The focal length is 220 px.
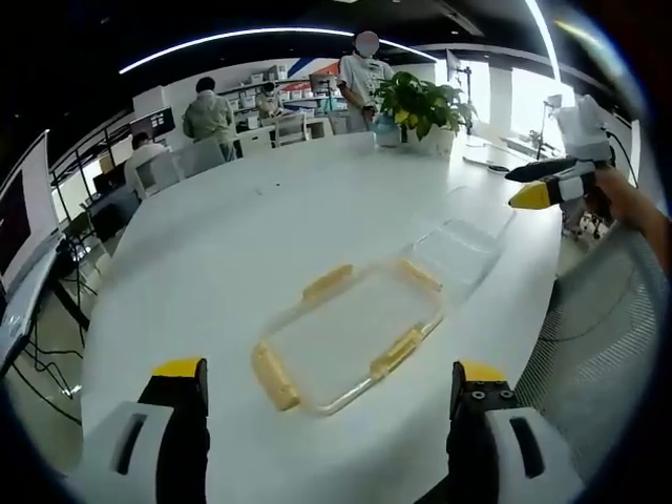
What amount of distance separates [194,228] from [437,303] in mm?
468

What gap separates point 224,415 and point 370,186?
1.598 feet

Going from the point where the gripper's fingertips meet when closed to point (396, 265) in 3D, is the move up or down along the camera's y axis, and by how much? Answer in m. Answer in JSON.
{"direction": "up", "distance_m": 0.044}

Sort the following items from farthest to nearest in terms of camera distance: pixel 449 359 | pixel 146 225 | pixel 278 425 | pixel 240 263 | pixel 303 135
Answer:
pixel 303 135 > pixel 146 225 > pixel 240 263 > pixel 449 359 > pixel 278 425

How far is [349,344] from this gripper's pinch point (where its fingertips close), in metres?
0.076

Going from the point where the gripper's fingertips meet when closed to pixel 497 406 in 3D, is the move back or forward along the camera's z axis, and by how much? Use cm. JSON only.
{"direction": "back", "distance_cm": 7.0}

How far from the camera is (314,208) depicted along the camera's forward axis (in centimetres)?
41.1

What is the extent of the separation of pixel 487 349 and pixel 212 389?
0.266 meters

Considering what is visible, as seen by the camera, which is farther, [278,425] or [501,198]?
[501,198]

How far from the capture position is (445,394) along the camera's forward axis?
5.63 inches

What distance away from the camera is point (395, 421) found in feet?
0.437

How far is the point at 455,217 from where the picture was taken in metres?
0.352

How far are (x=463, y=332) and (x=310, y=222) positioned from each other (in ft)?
0.938

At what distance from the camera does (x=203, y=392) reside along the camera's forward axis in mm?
74

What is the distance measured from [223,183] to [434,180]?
2.127ft

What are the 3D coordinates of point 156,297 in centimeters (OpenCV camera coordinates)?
(-26.8, 5.8, 25.6)

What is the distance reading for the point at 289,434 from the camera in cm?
13.1

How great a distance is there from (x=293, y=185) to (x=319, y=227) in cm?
23.1

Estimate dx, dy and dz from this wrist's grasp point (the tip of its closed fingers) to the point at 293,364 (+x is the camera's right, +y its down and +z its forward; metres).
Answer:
(-0.033, 0.043, 0.056)

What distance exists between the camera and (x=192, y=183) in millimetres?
760

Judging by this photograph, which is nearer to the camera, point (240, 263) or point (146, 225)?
point (240, 263)

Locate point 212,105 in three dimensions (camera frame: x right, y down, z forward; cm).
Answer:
(-123.5, -158.3, 161.7)

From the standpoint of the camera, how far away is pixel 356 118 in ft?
4.360

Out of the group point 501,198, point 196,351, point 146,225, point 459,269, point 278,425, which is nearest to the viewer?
point 278,425

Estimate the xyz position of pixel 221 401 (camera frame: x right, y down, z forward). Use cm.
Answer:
(-10.0, 12.7, 15.0)

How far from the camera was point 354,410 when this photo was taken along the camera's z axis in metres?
0.145

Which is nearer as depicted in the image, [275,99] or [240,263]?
[240,263]
